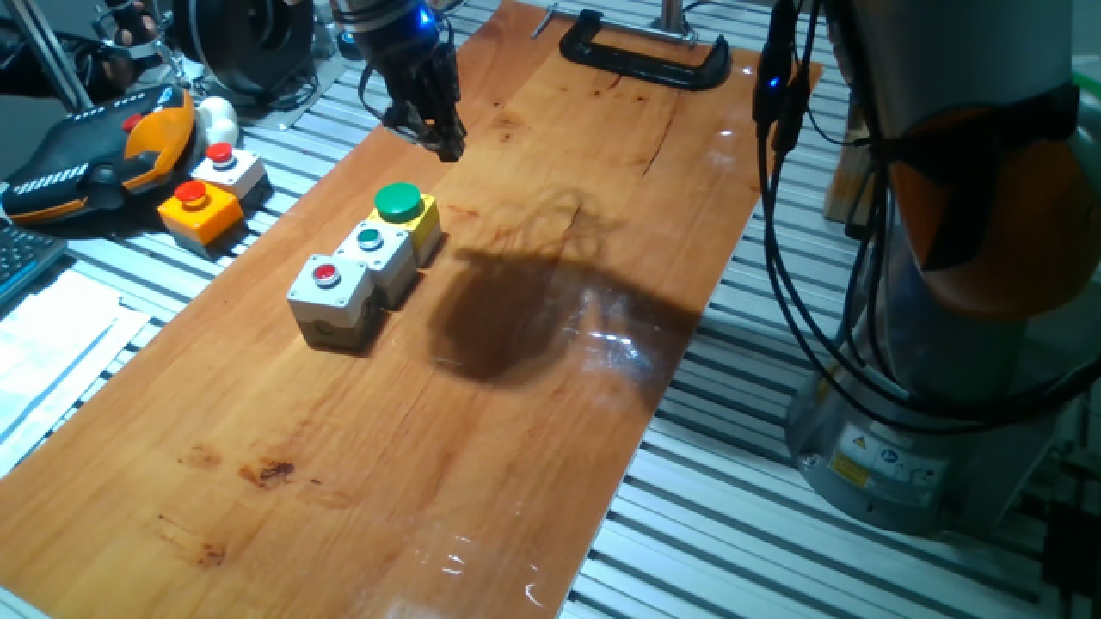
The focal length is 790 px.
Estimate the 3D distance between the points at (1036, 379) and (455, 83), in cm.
60.6
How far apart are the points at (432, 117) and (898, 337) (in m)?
0.480
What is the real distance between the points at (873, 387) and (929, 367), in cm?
5.1
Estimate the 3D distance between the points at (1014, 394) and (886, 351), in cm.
10.5
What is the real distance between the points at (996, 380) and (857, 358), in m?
0.108
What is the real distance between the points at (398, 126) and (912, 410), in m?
0.527
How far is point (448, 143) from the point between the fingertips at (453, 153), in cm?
2.8
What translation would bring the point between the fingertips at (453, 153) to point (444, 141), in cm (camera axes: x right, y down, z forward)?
-0.5, -0.7, -3.0
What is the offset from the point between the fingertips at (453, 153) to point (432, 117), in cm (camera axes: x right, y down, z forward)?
-1.3, -2.4, -6.0
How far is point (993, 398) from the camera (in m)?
0.650
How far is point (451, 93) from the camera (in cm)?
82.2
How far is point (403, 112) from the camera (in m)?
0.755
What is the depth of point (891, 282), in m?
0.686
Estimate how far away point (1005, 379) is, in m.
0.648
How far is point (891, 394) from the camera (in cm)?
67.5
